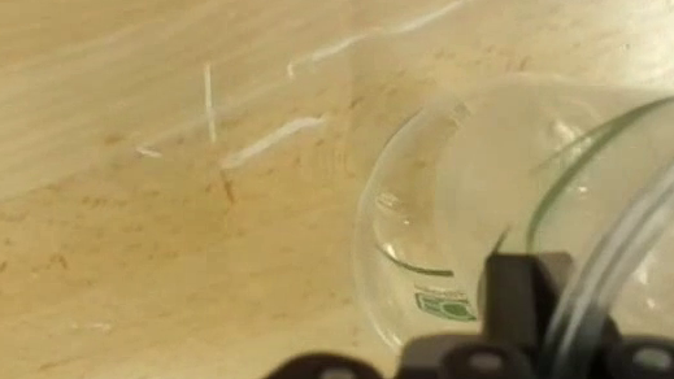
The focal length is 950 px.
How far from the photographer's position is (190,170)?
35.0 centimetres

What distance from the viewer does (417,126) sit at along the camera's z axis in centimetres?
35.6

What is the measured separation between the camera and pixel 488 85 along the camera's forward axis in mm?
356

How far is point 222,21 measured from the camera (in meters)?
0.341

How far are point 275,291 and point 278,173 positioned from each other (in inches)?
1.80

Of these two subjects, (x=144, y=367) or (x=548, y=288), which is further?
(x=144, y=367)

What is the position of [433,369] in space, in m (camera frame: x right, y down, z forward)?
(0.014, 0.025, 0.132)

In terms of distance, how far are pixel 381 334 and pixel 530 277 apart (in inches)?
8.46

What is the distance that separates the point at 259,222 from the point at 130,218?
0.047 m

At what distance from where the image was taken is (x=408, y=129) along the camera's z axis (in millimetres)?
358

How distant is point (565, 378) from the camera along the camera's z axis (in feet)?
0.449

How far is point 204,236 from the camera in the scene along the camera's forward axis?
1.168 ft

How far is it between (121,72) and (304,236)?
88 mm

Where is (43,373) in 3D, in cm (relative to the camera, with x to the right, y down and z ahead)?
(-11.0, 6.9, 35.8)

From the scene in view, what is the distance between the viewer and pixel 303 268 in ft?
1.192

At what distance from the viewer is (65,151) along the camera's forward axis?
1.123 ft

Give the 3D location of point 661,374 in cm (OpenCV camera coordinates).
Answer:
(4.2, 2.4, 12.0)

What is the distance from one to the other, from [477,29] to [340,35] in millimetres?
50

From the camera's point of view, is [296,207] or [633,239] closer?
[633,239]

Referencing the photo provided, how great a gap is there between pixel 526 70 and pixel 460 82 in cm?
2.6
